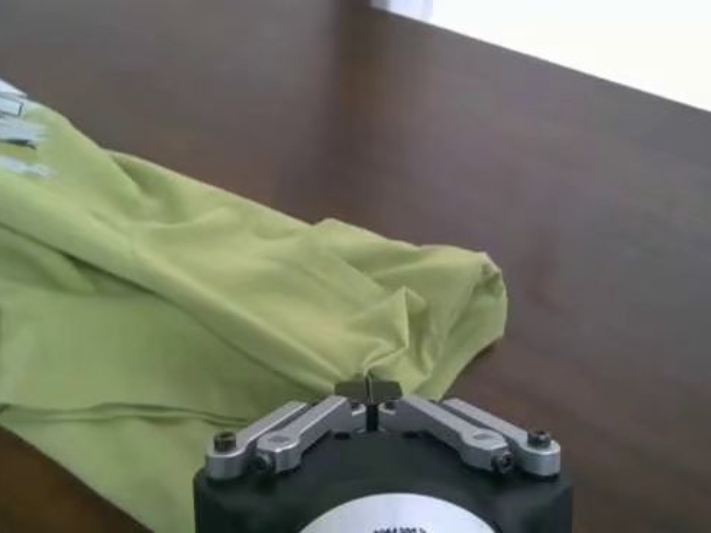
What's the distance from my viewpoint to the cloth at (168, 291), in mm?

278 millimetres

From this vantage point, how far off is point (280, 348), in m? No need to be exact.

0.26 metres

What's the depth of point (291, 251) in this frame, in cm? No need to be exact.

30 centimetres

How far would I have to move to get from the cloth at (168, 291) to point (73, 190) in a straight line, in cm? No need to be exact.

12 centimetres

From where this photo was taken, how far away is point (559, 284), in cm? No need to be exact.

34 centimetres

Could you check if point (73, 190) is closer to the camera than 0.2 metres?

No

